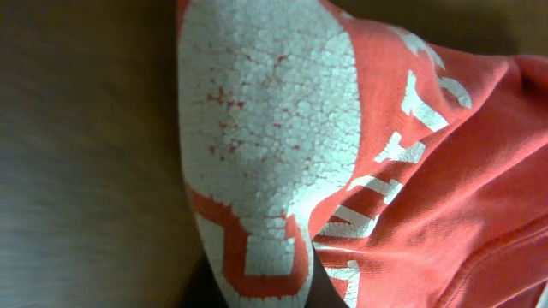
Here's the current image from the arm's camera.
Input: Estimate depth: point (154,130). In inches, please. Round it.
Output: around 3 in
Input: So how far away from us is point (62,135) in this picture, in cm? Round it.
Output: around 8 cm
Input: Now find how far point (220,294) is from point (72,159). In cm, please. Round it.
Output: around 6 cm
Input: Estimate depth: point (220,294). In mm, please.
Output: around 61 mm
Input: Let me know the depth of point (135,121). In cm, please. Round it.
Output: around 8 cm
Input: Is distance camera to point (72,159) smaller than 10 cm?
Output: yes
